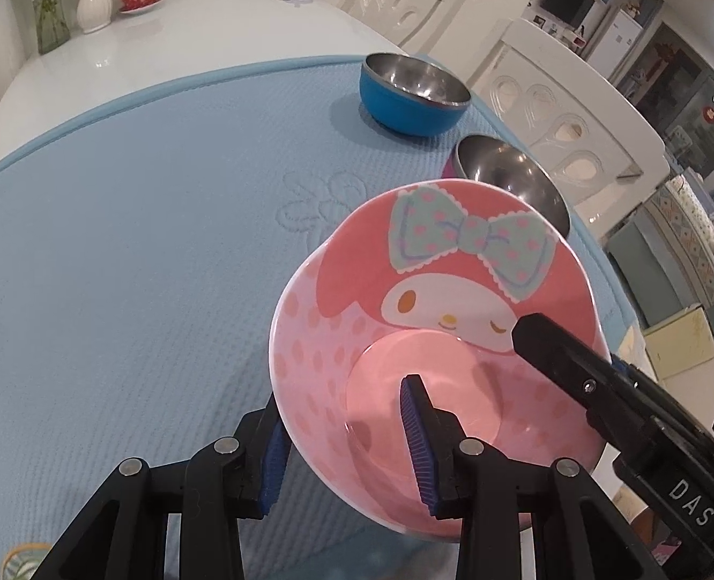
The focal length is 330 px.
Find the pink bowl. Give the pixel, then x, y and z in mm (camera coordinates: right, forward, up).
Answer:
(437, 317), at (44, 176, -15)

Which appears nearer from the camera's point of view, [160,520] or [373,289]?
[160,520]

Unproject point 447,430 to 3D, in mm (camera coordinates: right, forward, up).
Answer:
(27, 86, -41)

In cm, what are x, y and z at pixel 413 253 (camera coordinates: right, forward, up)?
(2.7, 15.4, 1.7)

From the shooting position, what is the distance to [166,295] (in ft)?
0.60

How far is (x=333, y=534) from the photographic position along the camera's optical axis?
0.15 m

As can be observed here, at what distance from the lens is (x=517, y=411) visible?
148mm

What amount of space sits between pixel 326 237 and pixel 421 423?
6.41 inches

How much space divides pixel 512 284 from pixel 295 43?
0.48m

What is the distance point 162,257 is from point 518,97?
52.9cm

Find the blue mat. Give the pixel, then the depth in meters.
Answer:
(110, 241), 0.184 meters

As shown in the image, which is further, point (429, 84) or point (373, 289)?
point (429, 84)

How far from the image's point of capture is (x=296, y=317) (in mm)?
114

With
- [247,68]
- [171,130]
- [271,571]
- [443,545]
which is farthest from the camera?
[247,68]

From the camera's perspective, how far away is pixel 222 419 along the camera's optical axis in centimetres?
16.1

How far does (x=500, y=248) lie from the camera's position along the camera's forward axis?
148 millimetres

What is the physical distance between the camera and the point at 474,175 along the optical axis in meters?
0.25

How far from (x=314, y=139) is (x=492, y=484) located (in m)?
0.28

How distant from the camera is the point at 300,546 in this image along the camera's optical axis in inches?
5.50
